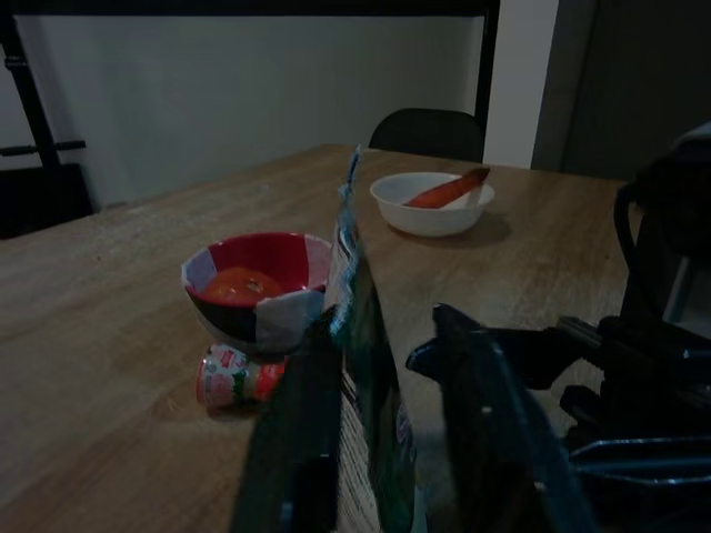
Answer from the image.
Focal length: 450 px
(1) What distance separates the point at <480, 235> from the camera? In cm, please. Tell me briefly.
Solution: Around 54.8 centimetres.
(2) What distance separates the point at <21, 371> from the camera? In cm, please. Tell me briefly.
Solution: Around 33.4 centimetres.
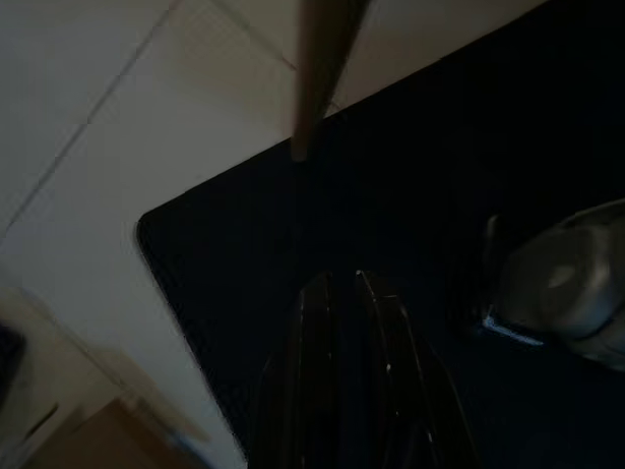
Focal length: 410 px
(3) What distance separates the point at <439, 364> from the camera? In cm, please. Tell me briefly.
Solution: Around 7.2 centimetres.
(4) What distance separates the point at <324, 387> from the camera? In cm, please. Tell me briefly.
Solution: Around 7.0 centimetres.
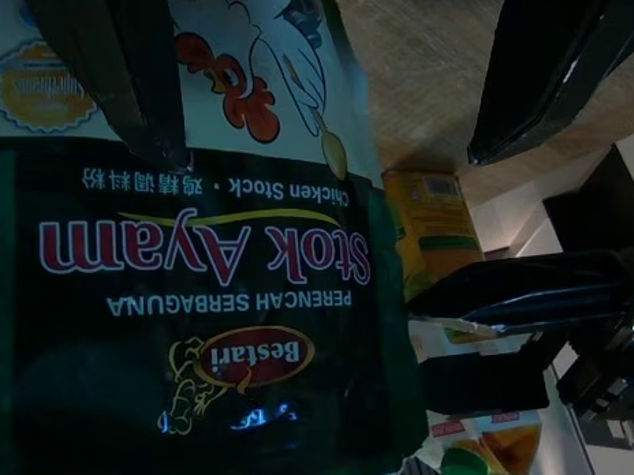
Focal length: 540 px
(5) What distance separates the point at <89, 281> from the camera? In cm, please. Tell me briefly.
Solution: Around 11.6 centimetres.
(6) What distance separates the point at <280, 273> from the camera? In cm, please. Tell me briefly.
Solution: Around 14.5 centimetres.
